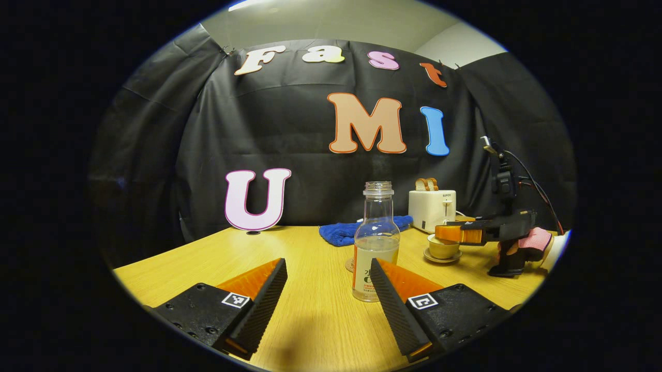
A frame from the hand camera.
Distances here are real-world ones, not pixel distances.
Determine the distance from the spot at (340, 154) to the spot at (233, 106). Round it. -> About 24 in.
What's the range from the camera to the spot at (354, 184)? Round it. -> About 27 in.
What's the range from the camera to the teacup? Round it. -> About 10 in.
